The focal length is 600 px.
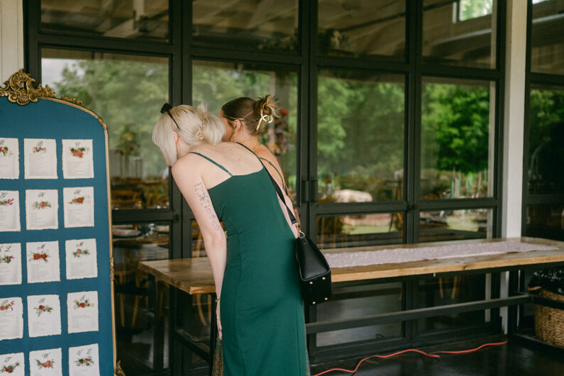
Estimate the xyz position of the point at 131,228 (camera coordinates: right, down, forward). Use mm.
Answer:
(-1029, 278, 4043)

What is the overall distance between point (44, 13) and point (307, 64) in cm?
187

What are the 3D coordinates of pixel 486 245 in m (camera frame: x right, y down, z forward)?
(1.58, 0.45, 4.73)

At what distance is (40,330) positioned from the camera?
3.32m

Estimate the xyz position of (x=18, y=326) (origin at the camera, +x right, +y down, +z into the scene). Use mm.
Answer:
(-1471, 774, 3259)

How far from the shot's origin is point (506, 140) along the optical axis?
5.42m

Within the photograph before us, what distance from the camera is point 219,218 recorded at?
2.51 metres

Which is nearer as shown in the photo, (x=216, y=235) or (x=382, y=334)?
(x=216, y=235)

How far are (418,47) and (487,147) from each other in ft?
3.99

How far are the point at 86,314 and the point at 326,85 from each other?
533cm

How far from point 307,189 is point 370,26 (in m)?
1.97

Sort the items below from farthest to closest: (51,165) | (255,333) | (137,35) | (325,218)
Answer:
1. (325,218)
2. (137,35)
3. (51,165)
4. (255,333)

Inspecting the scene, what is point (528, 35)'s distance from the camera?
5.51 meters

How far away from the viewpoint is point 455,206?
524cm

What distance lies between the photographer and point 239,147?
103 inches

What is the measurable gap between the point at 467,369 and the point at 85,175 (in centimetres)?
306

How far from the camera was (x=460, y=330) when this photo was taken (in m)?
5.21

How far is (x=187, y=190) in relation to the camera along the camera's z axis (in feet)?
8.09

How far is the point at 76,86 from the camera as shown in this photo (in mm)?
10172

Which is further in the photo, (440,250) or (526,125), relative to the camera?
(526,125)

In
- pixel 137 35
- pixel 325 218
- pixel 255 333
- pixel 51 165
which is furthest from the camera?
pixel 325 218

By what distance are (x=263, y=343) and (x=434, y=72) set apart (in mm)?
3361

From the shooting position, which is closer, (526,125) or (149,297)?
(149,297)
